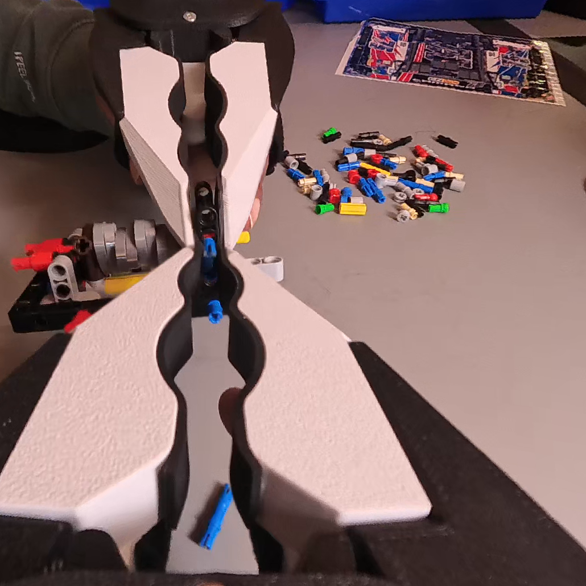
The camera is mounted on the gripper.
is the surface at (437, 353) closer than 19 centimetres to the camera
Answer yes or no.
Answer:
No
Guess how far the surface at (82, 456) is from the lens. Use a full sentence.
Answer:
The z-distance from the camera to the surface at (82, 456) is 6.6 centimetres.
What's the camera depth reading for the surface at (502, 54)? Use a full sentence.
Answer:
The distance between the lens and the surface at (502, 54) is 53.5 centimetres.
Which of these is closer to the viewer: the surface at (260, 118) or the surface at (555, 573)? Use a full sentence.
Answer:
Of the surface at (260, 118) and the surface at (555, 573), nearest the camera position is the surface at (555, 573).
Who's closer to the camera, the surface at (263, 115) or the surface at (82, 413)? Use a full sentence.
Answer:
When the surface at (263, 115) and the surface at (82, 413) are compared by distance to the camera, the closer is the surface at (82, 413).
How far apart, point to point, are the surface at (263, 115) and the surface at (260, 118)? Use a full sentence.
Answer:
A string stretched from the surface at (263, 115) to the surface at (260, 118) would measure 0.2 centimetres.
